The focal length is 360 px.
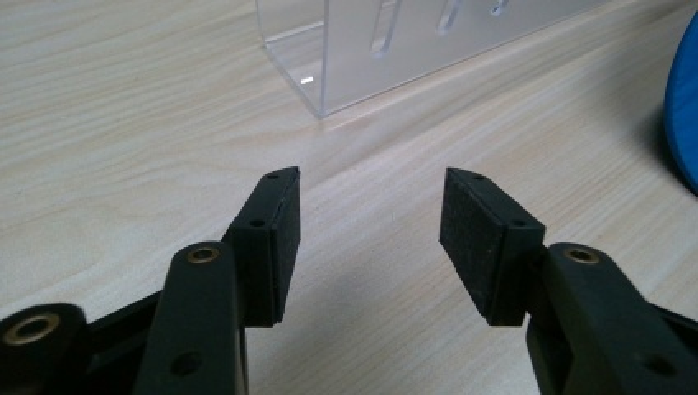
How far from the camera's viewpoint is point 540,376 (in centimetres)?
6.7

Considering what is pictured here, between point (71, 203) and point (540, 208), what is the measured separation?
0.204 meters

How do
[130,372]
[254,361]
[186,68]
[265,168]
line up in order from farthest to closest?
1. [186,68]
2. [265,168]
3. [254,361]
4. [130,372]

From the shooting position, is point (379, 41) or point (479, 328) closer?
point (479, 328)

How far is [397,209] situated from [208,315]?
111 mm

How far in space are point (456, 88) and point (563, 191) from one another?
80mm

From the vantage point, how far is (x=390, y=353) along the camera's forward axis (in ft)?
0.414

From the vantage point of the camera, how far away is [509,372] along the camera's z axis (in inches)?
4.95

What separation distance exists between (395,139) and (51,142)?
0.158 metres

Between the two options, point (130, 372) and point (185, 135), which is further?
point (185, 135)

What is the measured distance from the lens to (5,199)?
14.3cm

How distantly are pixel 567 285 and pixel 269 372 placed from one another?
0.097 meters

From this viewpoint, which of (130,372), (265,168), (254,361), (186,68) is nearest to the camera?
(130,372)

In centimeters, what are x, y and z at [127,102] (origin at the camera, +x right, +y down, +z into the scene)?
(-10.9, -4.7, 17.4)

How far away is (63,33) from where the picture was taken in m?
0.194

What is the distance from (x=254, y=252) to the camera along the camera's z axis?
0.077 m

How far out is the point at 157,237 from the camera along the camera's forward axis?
141 mm

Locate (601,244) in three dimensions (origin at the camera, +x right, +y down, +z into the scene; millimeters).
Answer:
(113, 21, 159)

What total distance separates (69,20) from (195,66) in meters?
0.081

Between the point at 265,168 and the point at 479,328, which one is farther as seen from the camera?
the point at 265,168

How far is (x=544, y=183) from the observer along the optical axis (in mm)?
174

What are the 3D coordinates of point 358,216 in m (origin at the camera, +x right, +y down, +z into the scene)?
(0.004, 0.008, 0.154)

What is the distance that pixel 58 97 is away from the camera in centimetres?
17.1
